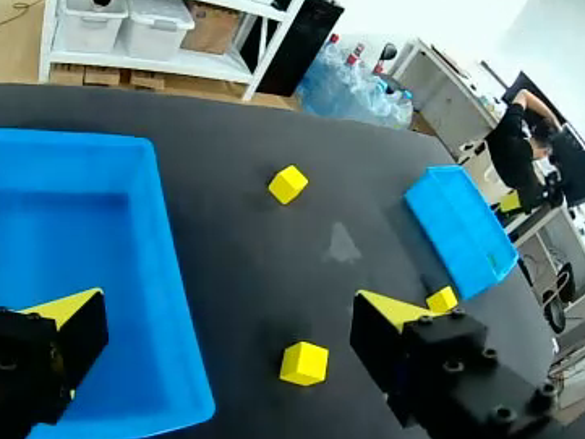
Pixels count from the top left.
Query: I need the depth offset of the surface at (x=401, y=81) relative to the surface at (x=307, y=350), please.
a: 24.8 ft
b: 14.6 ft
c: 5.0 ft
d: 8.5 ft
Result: d
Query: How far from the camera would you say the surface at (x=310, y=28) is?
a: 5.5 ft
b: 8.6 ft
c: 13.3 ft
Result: a
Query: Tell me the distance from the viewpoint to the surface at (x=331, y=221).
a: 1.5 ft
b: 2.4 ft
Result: a
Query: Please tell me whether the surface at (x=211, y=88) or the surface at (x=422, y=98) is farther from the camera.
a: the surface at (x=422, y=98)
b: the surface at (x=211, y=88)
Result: a
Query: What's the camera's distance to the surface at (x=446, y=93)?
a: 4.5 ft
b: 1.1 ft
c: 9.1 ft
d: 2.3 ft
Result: c
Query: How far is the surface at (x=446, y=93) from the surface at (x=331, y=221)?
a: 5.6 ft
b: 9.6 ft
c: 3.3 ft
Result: b
